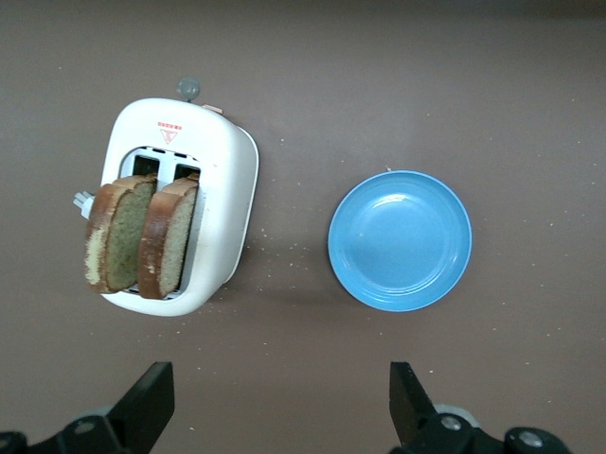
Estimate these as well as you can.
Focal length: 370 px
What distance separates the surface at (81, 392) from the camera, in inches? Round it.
approximately 22 inches
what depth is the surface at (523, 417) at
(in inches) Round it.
approximately 22 inches
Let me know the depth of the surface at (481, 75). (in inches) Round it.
approximately 20 inches
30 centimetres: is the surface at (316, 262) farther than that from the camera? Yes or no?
yes
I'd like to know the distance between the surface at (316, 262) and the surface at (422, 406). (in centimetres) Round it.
approximately 42 centimetres
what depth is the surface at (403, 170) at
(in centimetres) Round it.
approximately 52 centimetres
